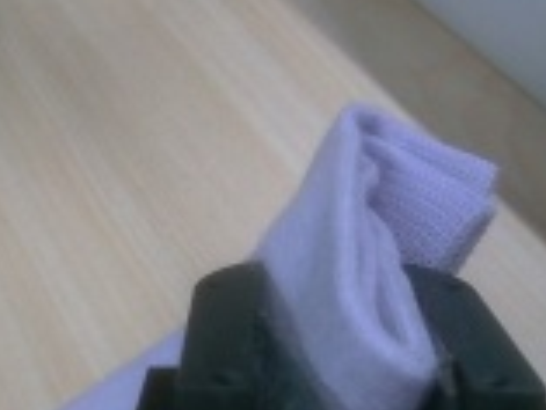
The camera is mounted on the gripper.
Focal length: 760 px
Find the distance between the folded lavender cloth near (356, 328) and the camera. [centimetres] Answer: 7.9 centimetres.
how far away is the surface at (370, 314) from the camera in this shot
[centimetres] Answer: 8.2 centimetres.
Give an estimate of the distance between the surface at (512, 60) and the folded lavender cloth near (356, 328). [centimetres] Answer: 16.7 centimetres.
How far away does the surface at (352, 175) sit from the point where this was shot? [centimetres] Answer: 9.4 centimetres.
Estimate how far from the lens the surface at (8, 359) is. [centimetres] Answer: 21.1 centimetres.
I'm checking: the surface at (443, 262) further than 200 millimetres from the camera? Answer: No.
